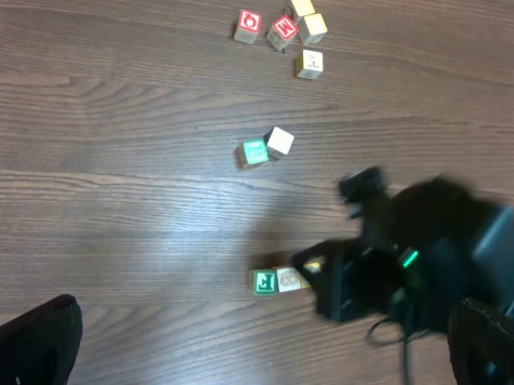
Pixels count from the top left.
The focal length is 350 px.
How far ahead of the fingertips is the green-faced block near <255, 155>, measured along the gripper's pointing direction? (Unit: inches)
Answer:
about 14.4 inches
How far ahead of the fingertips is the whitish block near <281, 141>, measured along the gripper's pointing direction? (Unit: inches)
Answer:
about 15.2 inches
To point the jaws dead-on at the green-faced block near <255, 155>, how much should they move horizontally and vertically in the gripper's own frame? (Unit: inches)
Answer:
0.2 inches left, then 3.5 inches down
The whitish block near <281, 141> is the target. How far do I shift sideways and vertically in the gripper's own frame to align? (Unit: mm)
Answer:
29 millimeters right, then 77 millimeters down
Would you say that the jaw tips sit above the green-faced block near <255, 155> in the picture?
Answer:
no
